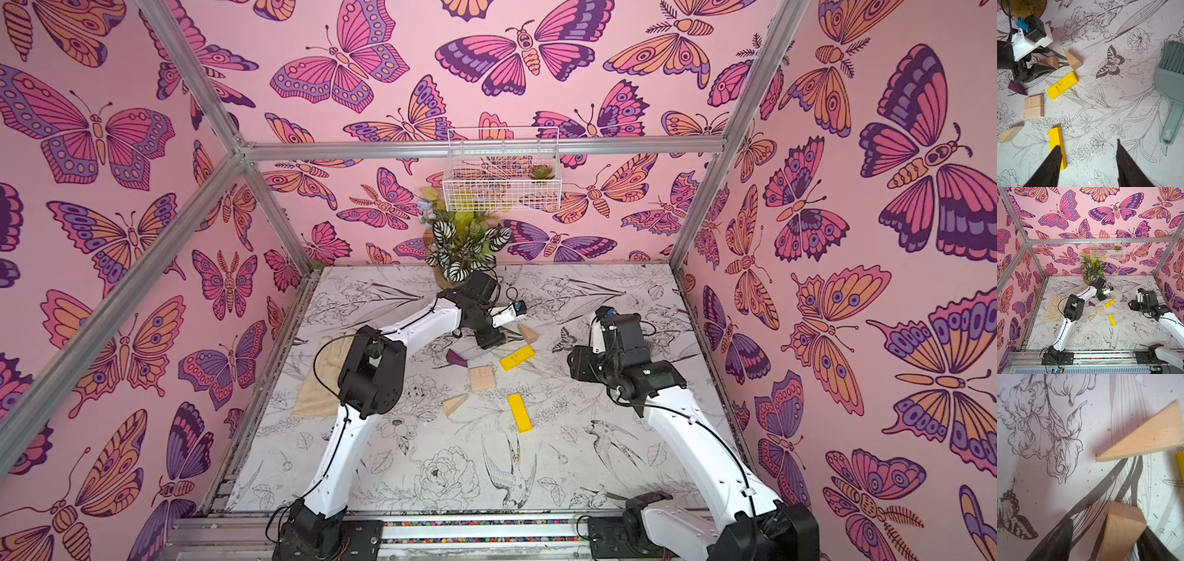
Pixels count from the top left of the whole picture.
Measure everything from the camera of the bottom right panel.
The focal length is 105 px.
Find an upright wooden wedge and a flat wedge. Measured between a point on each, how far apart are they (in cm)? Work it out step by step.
Upright wooden wedge: at (1122, 528), depth ≈ 7.2 cm
Flat wedge: at (1150, 437), depth ≈ 6.9 cm
Offset across the image ≈ 6.0 cm
Depth offset = 7.2 - 6.9 = 0.3 cm
Distance = √(offset across the image² + depth offset²) = √(6.0² + 0.3²) = 6.0 cm
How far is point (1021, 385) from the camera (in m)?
0.122
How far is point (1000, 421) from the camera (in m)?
0.126
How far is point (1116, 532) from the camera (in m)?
0.073
